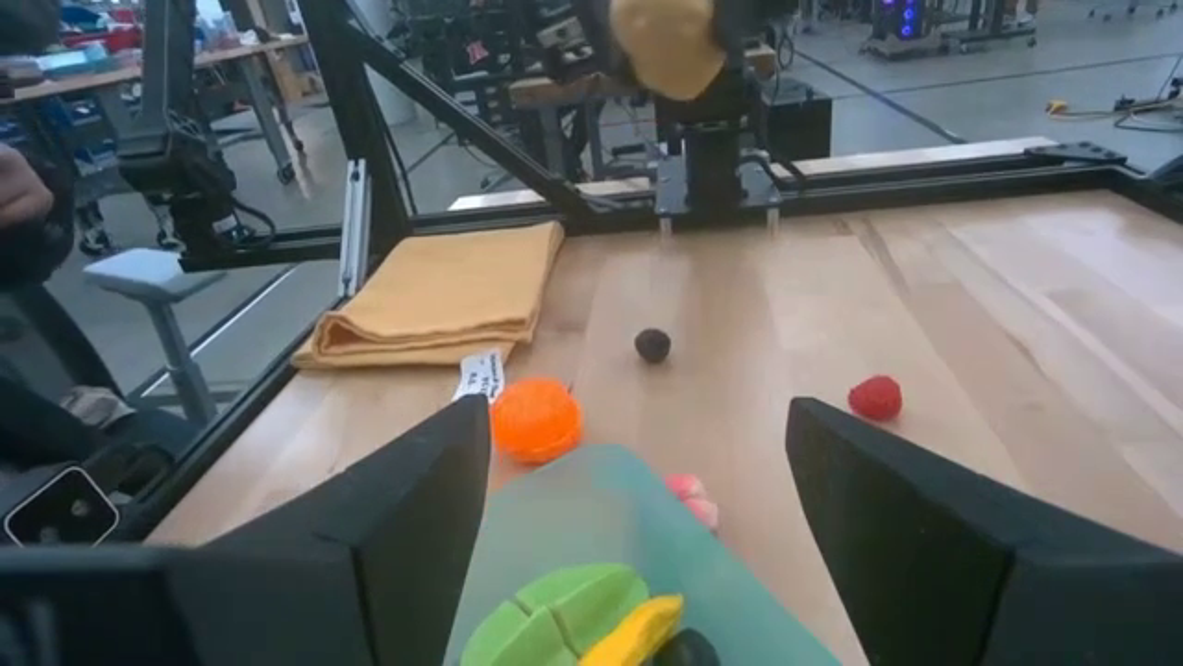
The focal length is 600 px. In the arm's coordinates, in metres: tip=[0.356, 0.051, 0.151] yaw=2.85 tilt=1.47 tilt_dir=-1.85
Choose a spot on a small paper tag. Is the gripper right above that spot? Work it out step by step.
Small paper tag: at (483, 372)
Going straight down, the gripper lands: below the picture
Error right in the picture ≈ -0.107 m
Error up in the picture ≈ 0.274 m
Picture right, in the arm's axes = (cos(yaw), sin(yaw)) = (cos(2.85), sin(2.85)) = (-0.958, 0.287)
Picture up, in the arm's axes = (-sin(yaw), cos(yaw)) = (-0.287, -0.958)
Move = error right × picture right + error up × picture up = -0.107 × (-0.958, 0.287) + 0.274 × (-0.287, -0.958) = (0.024, -0.293) m
Goal = tip + move = (0.356, 0.051) + (0.024, -0.293) = (0.380, -0.242) m
Length of the move = √(0.024² + (-0.293)²) = 0.294 m
Lined up (within 0.02 m)? 0.294 ≥ 0.02, so no
